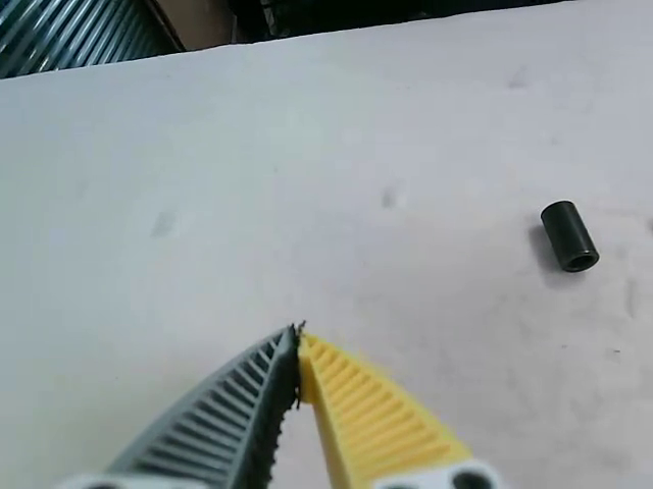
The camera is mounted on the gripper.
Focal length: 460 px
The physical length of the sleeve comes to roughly 3.7 centimetres.
